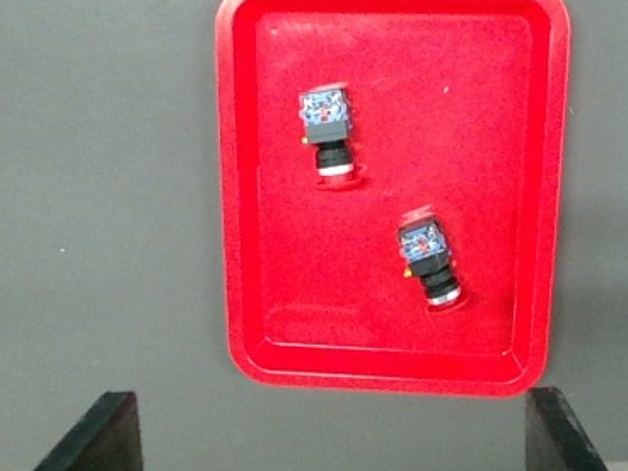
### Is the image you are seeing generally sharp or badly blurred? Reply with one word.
Sharp

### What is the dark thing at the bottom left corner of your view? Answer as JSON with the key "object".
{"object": "gripper finger"}

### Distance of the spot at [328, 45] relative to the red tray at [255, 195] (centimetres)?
13.8 centimeters.

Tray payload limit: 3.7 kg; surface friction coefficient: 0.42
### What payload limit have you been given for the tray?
3.7 kg

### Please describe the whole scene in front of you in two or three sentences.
A red rectangular tray with rounded corners lies on a plain grey surface. Inside it are two similar small devices, each with a dark body, a blue and white patterned part, a black collar and a pale ring near a red end. Two dark gripper fingers show at the bottom of the view.

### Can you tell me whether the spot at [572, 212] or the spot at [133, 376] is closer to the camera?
The spot at [572, 212].

